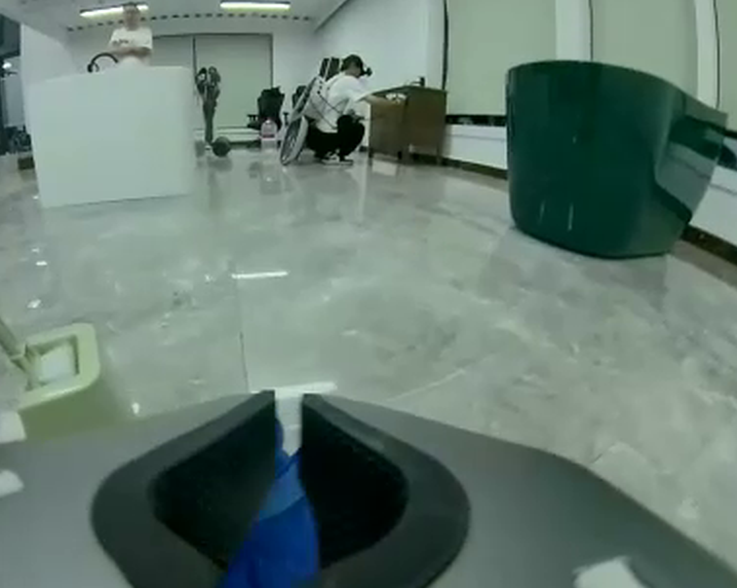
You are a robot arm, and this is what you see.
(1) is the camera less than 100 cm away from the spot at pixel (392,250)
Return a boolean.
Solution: true
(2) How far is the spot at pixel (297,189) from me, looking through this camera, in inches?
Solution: 49.4 in
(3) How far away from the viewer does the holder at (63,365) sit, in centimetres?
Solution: 15.4 cm
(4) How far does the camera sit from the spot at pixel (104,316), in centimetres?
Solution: 34.7 cm
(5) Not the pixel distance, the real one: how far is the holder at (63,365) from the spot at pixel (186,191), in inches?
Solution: 46.6 in
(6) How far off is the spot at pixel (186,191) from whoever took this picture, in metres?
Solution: 1.066 m
